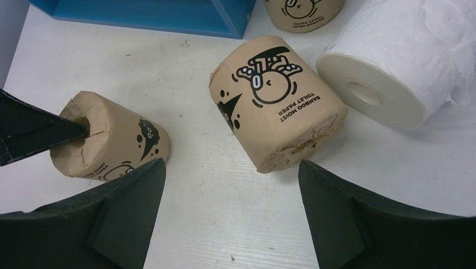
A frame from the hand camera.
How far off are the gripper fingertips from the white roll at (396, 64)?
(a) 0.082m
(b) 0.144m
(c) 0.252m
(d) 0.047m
b

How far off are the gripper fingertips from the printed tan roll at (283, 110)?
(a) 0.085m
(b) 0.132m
a

